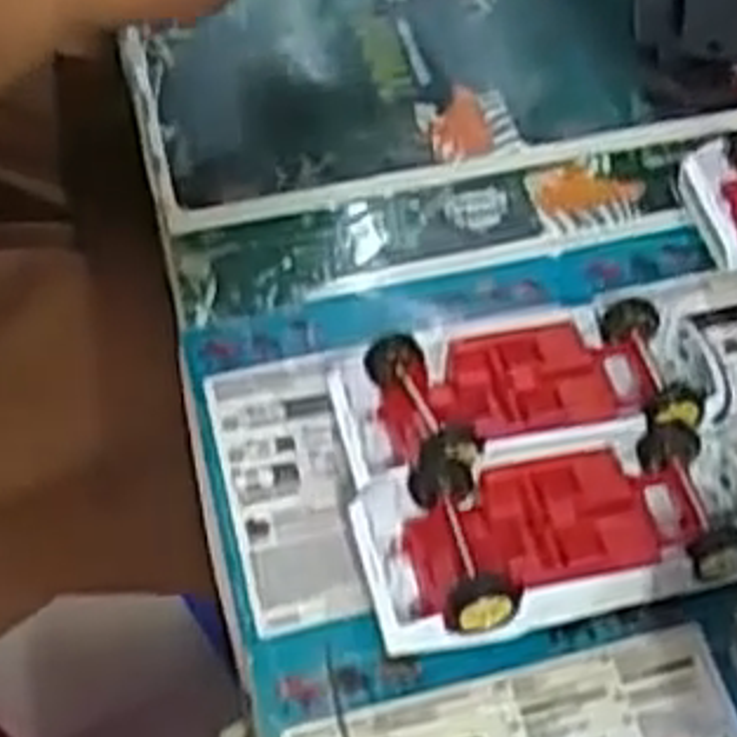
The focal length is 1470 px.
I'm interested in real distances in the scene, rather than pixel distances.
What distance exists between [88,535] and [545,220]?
1.073 ft

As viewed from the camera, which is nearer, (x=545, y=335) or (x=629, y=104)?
(x=545, y=335)

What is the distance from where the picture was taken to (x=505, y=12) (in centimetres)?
65.9

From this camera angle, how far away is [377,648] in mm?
453

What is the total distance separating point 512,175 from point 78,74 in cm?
44.5

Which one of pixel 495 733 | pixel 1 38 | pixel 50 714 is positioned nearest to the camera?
pixel 495 733

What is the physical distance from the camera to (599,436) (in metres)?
0.470

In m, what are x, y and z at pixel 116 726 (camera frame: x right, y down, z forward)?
(-0.200, 0.287, 1.203)

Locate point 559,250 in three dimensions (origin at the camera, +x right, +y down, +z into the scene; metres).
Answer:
(0.074, -0.046, 0.566)

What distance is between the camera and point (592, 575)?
432 millimetres

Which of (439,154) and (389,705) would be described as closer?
(389,705)

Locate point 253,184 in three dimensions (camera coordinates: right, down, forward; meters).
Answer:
(-0.045, -0.073, 0.592)

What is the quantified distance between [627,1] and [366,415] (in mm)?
266

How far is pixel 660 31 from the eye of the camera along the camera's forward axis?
0.627m

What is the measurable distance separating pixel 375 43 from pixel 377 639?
0.977 ft

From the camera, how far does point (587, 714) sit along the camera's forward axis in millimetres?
441

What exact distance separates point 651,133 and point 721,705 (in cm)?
25.7

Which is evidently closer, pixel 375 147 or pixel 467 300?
pixel 467 300

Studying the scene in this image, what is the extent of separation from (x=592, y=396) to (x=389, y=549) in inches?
3.38

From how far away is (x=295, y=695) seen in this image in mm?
451

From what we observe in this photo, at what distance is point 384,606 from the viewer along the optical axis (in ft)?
1.461

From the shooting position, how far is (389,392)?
496mm

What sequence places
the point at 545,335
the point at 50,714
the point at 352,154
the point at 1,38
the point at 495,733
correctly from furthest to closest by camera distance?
the point at 50,714, the point at 352,154, the point at 1,38, the point at 545,335, the point at 495,733
